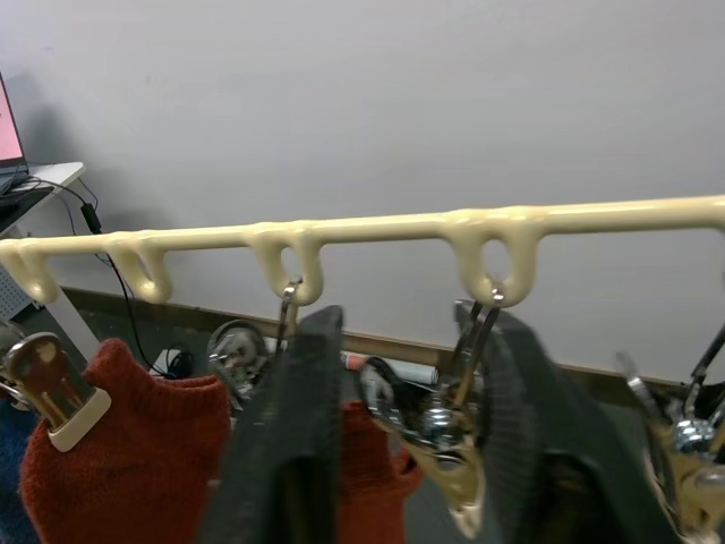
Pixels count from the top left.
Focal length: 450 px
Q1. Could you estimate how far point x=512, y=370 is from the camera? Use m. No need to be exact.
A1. 0.07 m

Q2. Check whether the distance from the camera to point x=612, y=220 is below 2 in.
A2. no

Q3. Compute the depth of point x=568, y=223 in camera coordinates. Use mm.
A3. 82 mm

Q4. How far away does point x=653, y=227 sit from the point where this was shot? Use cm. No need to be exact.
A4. 8 cm

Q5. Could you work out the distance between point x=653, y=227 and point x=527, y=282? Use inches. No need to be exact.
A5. 1 in

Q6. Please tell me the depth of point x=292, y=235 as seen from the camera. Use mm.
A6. 98 mm

